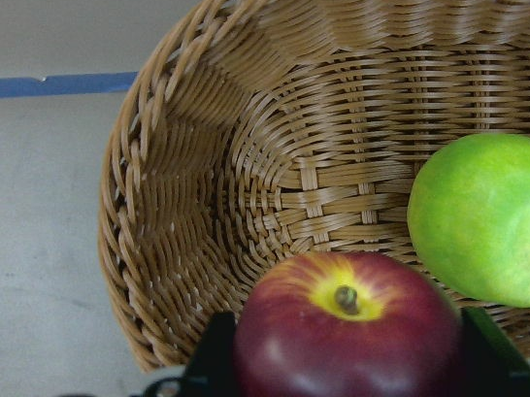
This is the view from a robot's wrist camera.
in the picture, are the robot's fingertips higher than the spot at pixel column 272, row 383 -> yes
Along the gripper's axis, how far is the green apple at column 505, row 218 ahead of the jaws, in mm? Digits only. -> 24
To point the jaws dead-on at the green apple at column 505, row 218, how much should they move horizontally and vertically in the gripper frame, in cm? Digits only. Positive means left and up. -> -6.5, 3.3
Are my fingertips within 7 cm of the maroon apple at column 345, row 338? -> yes
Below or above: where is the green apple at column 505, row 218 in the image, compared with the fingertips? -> above
